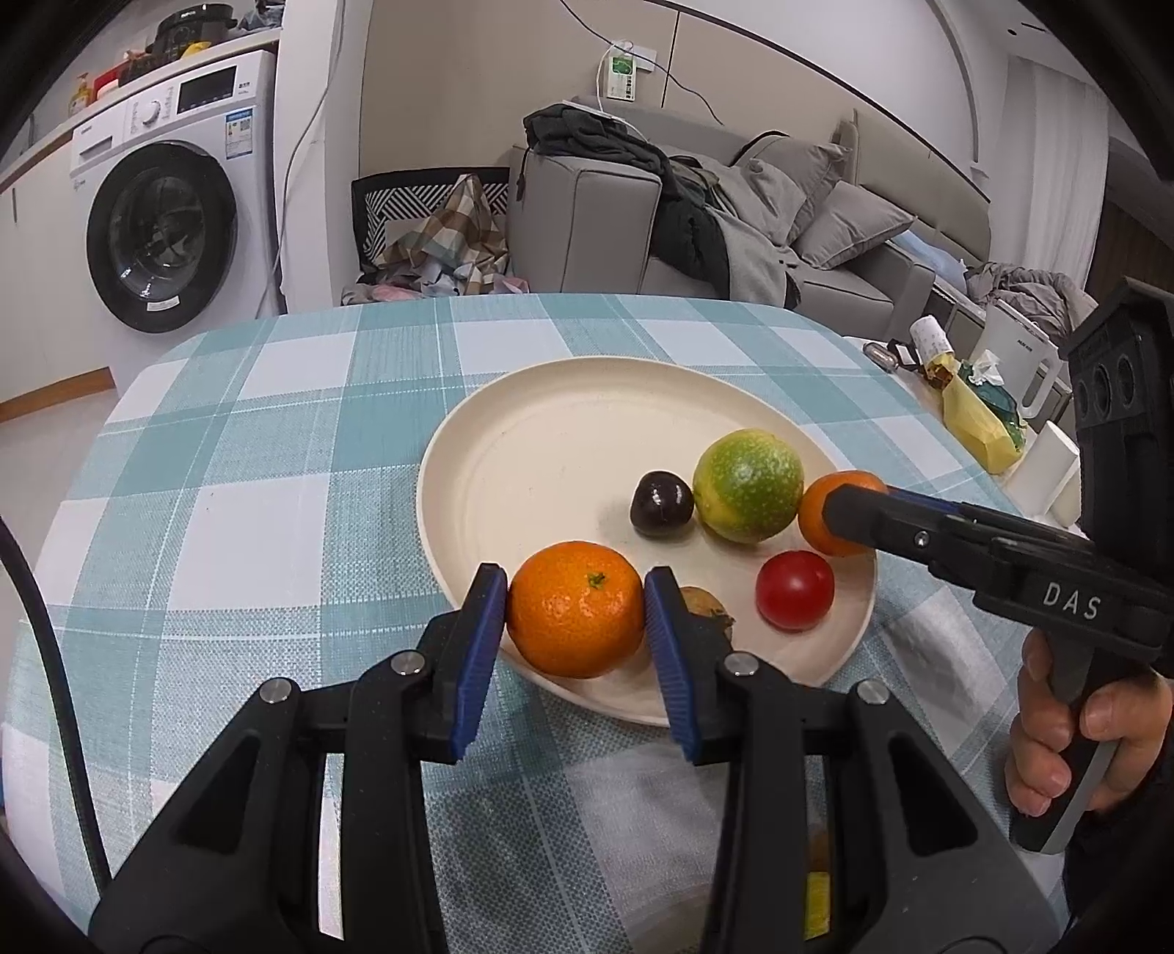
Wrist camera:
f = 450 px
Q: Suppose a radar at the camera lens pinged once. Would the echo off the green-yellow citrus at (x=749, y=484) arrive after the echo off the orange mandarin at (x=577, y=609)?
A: yes
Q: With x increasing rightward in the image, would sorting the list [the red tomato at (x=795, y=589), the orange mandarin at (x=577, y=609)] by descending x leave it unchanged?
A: yes
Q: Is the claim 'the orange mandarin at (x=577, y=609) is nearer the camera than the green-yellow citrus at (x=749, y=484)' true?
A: yes
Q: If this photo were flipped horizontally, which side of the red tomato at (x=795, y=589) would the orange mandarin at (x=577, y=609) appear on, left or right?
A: right
